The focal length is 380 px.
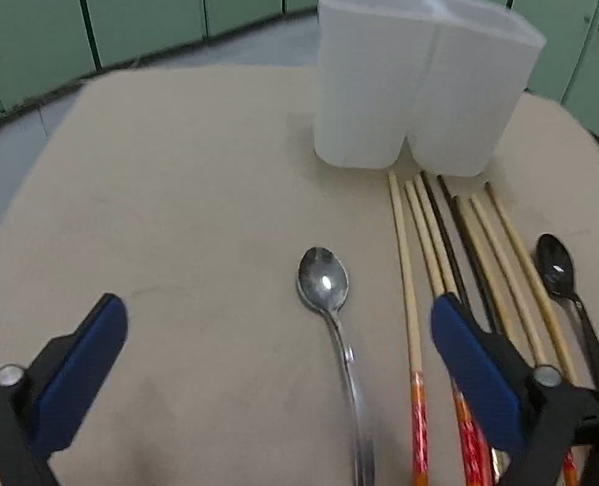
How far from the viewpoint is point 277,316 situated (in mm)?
188

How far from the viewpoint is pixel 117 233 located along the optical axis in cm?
21.3

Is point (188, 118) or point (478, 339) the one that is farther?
point (188, 118)

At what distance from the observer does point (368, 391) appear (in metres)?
0.166

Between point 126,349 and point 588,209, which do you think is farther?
point 588,209

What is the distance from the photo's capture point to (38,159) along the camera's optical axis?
250 millimetres

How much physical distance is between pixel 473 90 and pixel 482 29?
0.040m

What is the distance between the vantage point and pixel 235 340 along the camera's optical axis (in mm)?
179

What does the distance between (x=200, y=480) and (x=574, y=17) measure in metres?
1.585

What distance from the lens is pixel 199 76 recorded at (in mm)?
327

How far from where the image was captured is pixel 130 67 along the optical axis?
1.261m

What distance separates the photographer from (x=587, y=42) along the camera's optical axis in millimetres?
937

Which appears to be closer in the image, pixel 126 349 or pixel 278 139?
pixel 126 349

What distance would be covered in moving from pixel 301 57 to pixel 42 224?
140.0 cm

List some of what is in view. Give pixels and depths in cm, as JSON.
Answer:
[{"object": "white two-compartment holder", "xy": [418, 80], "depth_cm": 18.4}, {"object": "metal spoon", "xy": [323, 283], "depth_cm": 19.7}, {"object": "black spoon", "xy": [568, 296], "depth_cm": 18.7}, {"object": "beige table", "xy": [168, 221], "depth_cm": 22.1}]

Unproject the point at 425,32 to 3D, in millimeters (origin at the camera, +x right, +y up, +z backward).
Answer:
(64, 101, -158)

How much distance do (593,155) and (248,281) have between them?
1.169ft

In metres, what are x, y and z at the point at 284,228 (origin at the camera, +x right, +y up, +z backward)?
(-0.009, 0.008, -0.223)
